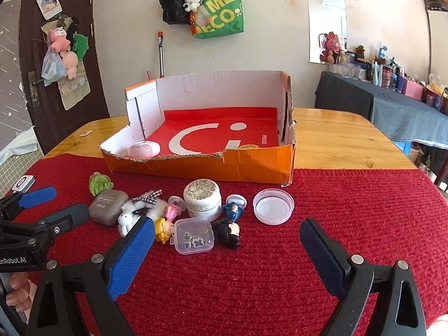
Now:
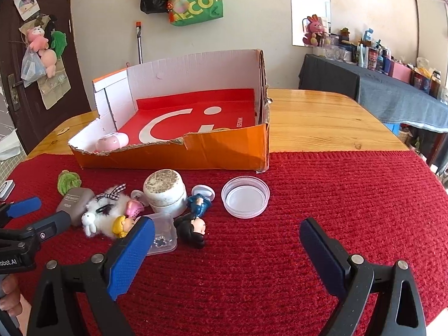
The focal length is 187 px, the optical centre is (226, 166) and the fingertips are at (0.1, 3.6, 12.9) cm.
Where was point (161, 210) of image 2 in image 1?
[199, 215]
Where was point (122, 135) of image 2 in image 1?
[154, 143]
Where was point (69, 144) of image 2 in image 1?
[101, 148]
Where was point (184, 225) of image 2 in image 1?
[222, 228]
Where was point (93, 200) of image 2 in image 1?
[129, 203]
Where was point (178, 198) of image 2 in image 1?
[216, 205]
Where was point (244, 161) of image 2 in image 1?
[272, 175]
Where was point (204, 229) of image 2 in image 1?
[238, 232]
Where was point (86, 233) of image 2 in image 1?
[122, 232]
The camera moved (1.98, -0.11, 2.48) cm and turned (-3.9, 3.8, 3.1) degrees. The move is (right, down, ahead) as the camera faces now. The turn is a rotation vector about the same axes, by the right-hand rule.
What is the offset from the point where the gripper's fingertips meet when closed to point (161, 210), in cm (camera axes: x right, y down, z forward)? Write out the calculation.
Same point in image 1: (199, 215)
Lens distortion: too large to triangulate
Estimated depth ≈ 14.6 cm
Right of the camera ≈ -5.4 cm
Down from the camera ≈ 3.7 cm
Offset = (right, down, depth) - fingertips = (-5.4, 3.7, 14.6) - (0.1, 3.6, 12.9) = (-5.5, 0.1, 1.7) cm
Between the fingers? no
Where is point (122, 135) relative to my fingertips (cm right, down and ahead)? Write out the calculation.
Same point in image 1: (154, 143)
Lens distortion: too large to triangulate
Estimated depth ≈ 23.7 cm
Right of the camera ≈ -15.0 cm
Down from the camera ≈ -4.6 cm
Offset = (right, down, depth) - fingertips = (-15.0, -4.6, 23.7) - (0.1, 3.6, 12.9) = (-15.1, -8.2, 10.8) cm
Between the fingers? no
